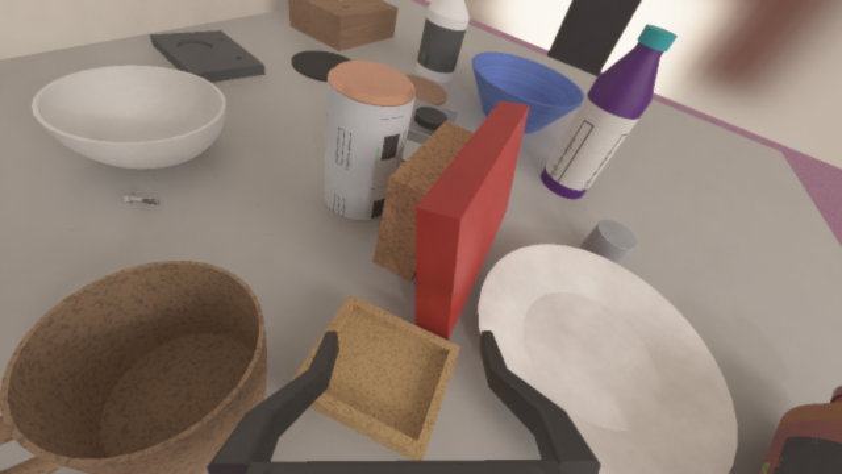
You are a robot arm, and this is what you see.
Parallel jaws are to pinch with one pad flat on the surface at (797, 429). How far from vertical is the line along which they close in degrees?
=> 79
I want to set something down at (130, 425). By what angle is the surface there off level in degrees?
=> 0
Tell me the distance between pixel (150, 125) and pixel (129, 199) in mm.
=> 109
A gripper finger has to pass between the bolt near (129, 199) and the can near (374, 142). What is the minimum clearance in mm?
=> 131
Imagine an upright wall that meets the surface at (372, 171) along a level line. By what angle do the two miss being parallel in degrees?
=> 0
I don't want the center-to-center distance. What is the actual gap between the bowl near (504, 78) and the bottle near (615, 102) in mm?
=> 49
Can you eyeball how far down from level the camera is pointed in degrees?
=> 45
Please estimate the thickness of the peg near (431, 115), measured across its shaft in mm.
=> 43
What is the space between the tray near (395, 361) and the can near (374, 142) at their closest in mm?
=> 88
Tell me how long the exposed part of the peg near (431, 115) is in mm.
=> 9
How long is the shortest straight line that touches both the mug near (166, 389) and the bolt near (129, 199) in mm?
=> 128
